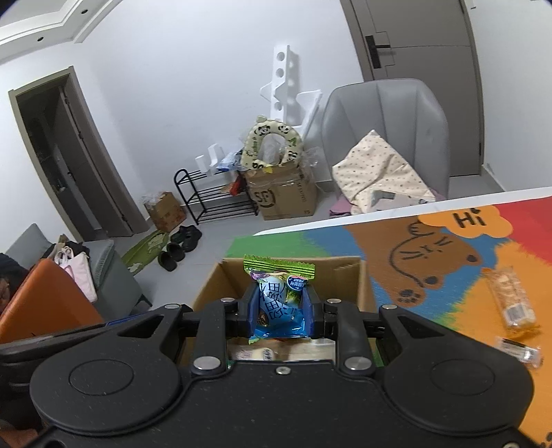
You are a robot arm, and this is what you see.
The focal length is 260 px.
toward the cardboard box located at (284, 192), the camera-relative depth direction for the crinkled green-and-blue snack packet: farther
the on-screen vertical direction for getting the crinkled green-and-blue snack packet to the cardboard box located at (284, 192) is up
